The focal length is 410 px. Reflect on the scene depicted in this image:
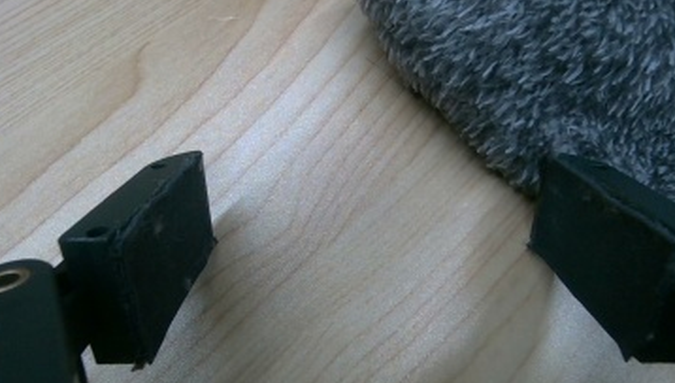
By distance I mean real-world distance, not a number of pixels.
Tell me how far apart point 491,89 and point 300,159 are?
0.051 metres

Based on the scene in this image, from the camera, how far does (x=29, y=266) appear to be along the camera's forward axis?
0.063m

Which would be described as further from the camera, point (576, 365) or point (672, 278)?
point (576, 365)

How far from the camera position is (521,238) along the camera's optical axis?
0.335 ft

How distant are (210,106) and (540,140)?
3.49 inches

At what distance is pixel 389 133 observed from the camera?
0.115 metres

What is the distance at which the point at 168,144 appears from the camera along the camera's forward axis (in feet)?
0.372

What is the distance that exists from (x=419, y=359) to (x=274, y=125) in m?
0.071

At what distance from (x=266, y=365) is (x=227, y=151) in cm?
5.6

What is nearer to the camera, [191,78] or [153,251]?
[153,251]

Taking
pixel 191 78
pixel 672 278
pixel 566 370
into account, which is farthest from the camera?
pixel 191 78

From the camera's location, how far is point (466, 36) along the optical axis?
94 millimetres

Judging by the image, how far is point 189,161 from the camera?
0.083 m

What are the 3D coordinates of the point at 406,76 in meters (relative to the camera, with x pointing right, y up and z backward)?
(0.019, 0.031, -0.111)

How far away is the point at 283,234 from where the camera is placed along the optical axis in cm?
10.3

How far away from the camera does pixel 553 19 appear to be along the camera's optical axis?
89 mm

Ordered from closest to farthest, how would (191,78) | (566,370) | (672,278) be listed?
(672,278), (566,370), (191,78)

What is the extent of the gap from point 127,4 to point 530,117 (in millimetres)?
130

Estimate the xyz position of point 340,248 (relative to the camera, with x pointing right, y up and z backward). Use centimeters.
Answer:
(0.1, -1.4, -10.1)

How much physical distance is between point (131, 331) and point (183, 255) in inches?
0.71

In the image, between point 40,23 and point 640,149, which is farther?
point 40,23

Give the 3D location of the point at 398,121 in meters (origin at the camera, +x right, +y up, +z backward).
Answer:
(0.017, 0.020, -0.116)

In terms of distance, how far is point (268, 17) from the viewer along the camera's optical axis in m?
0.132
